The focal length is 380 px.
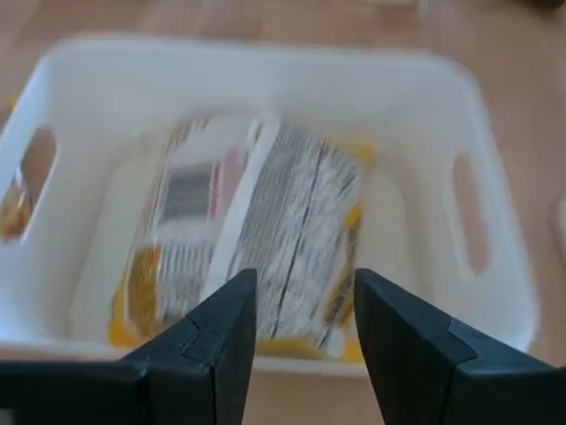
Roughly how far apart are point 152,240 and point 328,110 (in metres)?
0.113

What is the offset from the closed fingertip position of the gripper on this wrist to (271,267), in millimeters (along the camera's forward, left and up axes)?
(46, 11, -2)

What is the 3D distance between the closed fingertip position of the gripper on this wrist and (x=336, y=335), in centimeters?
5.6

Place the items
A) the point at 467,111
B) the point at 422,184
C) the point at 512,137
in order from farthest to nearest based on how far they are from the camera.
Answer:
the point at 512,137 > the point at 422,184 > the point at 467,111

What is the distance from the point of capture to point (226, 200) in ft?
0.540

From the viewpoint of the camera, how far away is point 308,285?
0.159 meters

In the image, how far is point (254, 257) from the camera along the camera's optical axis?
0.155 m

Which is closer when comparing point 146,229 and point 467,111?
point 146,229

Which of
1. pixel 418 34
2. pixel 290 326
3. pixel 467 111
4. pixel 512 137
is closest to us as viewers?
pixel 290 326

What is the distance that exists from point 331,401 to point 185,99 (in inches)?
6.55

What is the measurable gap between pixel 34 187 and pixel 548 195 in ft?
1.051

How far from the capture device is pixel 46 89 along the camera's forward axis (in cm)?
16.9

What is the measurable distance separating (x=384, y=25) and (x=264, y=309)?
0.905 feet

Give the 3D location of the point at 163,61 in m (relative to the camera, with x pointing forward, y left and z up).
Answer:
(0.182, 0.058, 0.072)

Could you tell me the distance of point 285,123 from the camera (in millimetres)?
190

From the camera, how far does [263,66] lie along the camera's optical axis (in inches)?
7.16

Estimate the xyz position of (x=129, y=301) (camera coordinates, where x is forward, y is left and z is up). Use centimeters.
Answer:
(15.6, 6.4, -3.7)

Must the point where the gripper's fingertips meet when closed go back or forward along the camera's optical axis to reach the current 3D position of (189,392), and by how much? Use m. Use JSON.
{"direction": "back", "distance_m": 0.063}

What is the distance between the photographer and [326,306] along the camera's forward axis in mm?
158

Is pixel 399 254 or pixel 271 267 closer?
pixel 271 267

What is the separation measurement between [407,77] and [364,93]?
0.021m

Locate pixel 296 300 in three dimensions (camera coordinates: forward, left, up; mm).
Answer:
(154, -5, -35)

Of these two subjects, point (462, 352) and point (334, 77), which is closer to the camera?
point (462, 352)

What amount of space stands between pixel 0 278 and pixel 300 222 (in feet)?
0.411

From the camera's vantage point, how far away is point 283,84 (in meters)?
0.190

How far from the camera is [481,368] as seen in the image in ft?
0.185

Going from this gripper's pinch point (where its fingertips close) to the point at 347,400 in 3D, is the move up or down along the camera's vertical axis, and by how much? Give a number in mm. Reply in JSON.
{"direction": "down", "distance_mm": 69}
